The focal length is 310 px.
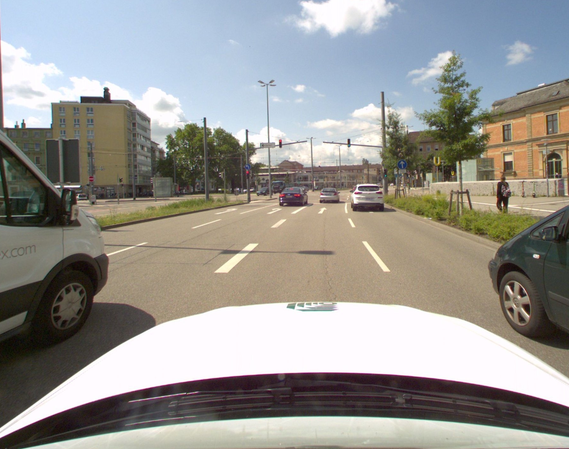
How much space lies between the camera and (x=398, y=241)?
842 centimetres

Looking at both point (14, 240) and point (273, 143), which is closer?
point (14, 240)

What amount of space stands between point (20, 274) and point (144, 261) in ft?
13.3

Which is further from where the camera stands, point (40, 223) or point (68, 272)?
point (68, 272)

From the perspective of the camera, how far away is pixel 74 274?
3.48m

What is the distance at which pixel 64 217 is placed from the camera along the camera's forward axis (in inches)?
120

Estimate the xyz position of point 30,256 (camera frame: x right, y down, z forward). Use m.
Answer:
(-2.22, 0.26, 2.96)

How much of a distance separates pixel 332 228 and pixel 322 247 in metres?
3.53

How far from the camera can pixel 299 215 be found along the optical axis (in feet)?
52.7

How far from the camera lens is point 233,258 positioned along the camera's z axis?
6.79m

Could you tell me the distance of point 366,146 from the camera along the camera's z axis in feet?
98.5

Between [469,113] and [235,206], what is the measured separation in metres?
18.4

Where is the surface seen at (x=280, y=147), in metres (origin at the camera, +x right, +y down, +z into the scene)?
(-0.33, -7.66, 30.32)

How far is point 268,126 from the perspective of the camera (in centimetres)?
3758

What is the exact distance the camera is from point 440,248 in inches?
286

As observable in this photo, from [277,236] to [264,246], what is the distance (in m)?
1.37

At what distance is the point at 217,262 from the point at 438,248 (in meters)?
5.13

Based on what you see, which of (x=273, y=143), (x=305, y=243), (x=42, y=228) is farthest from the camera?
(x=273, y=143)

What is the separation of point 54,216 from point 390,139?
21.9 meters

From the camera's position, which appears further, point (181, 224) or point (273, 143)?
point (273, 143)

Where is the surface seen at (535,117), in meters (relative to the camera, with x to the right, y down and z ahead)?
(32.51, -13.56, 36.10)

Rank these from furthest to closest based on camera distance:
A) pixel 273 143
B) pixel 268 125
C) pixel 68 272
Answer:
1. pixel 268 125
2. pixel 273 143
3. pixel 68 272

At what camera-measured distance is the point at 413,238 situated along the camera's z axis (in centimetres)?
869
